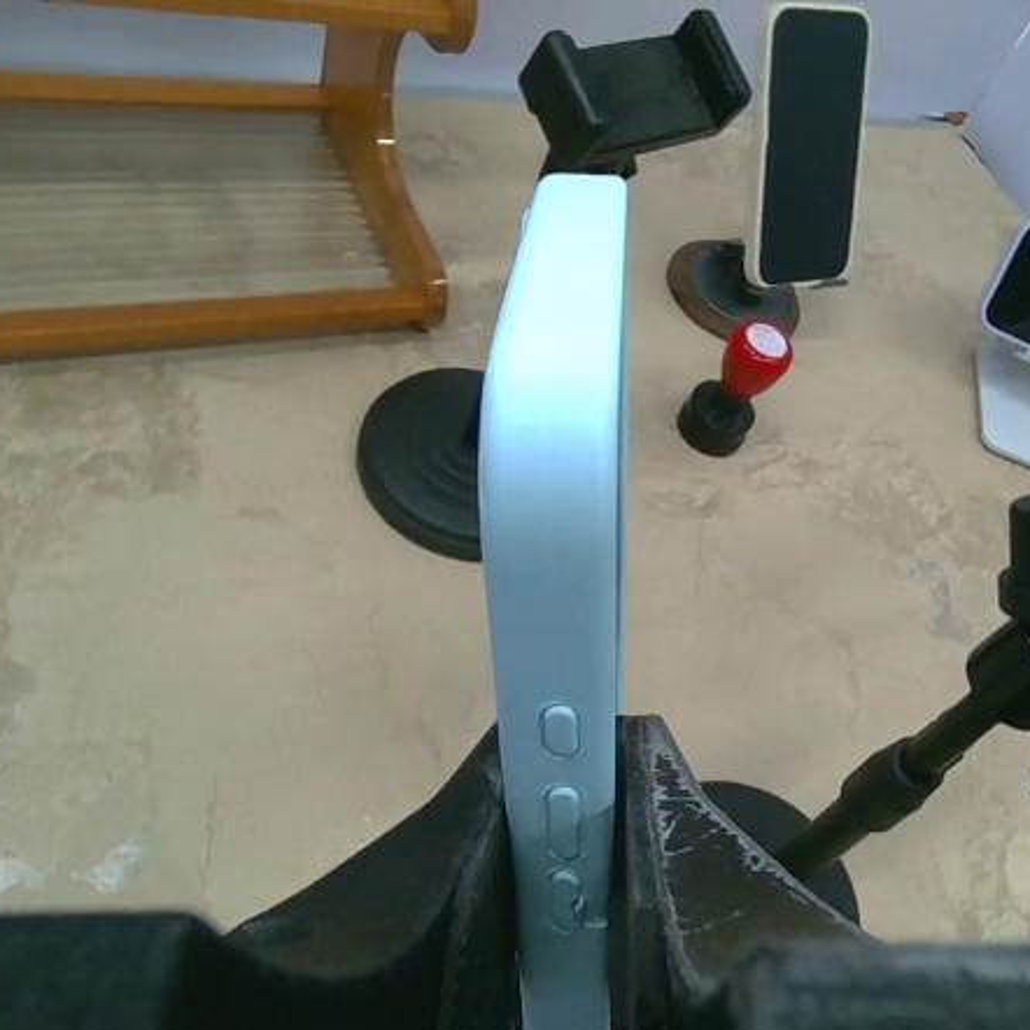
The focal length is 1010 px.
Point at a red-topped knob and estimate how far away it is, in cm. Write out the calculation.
Position in the image: (760, 348)
Opposite edges: (736, 398), (773, 325)
Apparent size = √((773 - 736)² + (398 - 325)²) = 82 px
Actual size ≈ 4.2 cm
Depth = focal length · actual size / apparent size = 1010 · 4.2 / 82 = 51.7 cm
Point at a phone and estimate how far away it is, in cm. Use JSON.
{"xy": [802, 127], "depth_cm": 55.5}
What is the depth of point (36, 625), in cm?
38.7
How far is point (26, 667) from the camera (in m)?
0.377
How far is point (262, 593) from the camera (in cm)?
42.8
